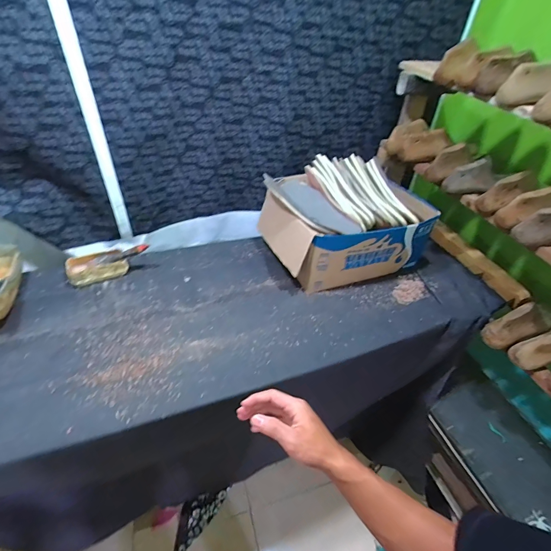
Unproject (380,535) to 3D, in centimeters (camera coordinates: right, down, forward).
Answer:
(12.5, 31.1, 39.9)

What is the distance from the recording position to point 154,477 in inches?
35.47

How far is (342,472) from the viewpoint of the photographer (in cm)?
41.1

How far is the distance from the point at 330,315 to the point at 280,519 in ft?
2.997

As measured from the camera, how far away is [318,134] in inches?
42.23

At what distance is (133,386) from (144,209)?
57.3 centimetres

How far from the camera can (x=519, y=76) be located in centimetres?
68.8

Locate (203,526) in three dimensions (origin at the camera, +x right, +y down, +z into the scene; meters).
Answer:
(-0.258, 0.903, 1.202)

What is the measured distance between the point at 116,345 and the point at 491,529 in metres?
0.654

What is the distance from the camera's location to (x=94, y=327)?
736mm

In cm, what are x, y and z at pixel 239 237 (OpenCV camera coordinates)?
(-13.1, -13.9, 122.4)

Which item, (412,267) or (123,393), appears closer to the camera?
(123,393)

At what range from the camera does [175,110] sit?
88.9 centimetres

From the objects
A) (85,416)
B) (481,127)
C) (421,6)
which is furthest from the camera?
(481,127)

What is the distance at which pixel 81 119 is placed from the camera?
79.2 cm

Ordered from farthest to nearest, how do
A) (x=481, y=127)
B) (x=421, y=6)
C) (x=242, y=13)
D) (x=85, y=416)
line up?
(x=481, y=127) > (x=421, y=6) > (x=242, y=13) > (x=85, y=416)

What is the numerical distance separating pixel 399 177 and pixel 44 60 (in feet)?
3.560

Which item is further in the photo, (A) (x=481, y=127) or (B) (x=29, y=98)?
(A) (x=481, y=127)

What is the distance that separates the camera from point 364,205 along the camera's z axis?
823 millimetres

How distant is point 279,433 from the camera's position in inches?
16.31

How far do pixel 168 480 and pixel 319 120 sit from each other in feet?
3.786

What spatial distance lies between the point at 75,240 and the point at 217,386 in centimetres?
67.9

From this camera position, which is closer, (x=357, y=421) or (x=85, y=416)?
(x=85, y=416)
